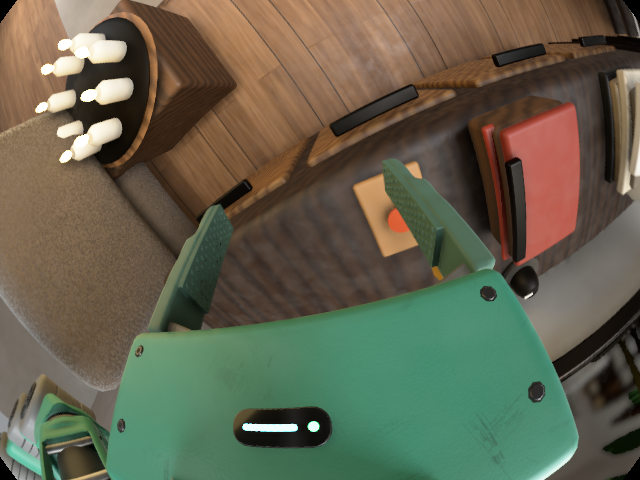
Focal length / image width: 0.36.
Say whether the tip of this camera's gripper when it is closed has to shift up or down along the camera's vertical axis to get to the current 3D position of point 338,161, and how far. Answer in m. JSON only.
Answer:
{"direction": "up", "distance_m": 0.099}

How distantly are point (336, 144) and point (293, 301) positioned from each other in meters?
0.326

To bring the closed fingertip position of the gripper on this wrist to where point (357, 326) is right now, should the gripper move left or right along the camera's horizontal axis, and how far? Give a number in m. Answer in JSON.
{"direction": "right", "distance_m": 0.019}

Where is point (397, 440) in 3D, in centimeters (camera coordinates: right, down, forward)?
(1.2, 3.2, 2.6)

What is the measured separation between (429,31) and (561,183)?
37.92 inches

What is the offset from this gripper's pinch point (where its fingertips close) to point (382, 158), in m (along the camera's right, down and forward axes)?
(0.099, -0.086, 0.161)

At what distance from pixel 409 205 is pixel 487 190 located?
28.9 cm

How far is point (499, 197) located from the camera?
242 millimetres

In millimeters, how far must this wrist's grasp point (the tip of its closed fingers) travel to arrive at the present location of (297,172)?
346

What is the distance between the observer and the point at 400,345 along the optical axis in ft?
0.129

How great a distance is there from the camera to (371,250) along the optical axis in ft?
1.272

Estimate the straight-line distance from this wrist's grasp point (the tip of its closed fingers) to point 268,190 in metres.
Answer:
0.344

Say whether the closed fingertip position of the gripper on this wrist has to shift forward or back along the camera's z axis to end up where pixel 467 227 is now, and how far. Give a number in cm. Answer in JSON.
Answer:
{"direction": "back", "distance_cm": 7.0}

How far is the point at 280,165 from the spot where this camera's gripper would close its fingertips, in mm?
494

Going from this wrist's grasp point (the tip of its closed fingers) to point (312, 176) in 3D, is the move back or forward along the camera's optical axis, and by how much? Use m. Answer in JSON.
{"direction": "forward", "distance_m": 0.230}

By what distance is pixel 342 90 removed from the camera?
856 millimetres

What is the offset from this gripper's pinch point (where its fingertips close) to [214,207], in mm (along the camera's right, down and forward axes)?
(-57, 7, -4)

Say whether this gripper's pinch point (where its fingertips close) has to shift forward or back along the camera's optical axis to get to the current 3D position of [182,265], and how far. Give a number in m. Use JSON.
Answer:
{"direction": "back", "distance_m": 0.046}

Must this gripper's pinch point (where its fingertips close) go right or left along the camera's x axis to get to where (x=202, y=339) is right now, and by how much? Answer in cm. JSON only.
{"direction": "left", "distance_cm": 1.8}

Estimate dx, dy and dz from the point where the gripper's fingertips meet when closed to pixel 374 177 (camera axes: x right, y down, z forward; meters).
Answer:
(0.086, -0.058, 0.164)
